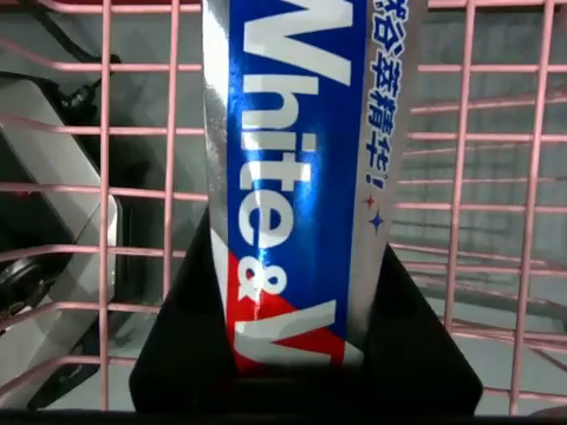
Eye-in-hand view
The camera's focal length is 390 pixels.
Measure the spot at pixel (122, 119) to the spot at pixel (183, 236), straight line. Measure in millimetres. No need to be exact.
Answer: 282 mm
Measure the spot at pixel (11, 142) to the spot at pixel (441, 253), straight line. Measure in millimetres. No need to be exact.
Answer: 737 mm
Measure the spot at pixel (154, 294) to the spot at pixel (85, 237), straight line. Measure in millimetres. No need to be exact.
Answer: 251 mm
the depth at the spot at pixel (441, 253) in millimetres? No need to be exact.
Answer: 714 mm
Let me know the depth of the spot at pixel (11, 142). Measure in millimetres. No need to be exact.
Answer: 553 mm
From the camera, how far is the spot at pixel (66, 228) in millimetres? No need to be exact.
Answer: 548 mm
